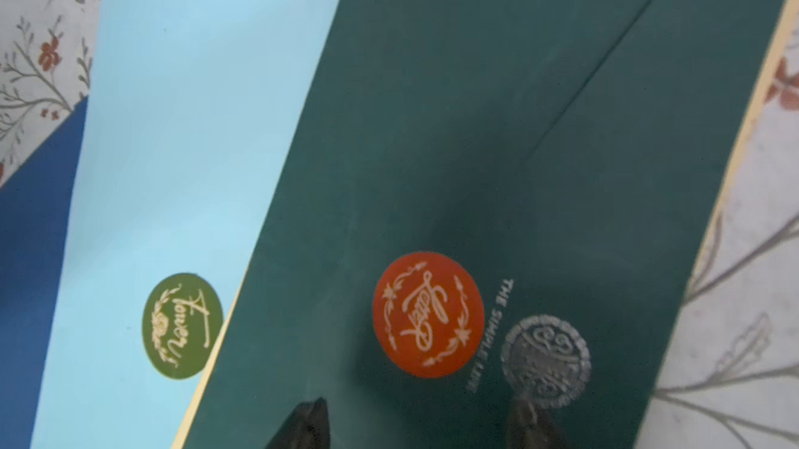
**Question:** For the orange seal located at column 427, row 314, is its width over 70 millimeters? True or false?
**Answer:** false

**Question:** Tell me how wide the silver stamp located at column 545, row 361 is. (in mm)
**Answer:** It's about 21 millimeters across.

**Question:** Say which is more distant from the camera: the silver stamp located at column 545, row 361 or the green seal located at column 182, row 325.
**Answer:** The green seal is more distant.

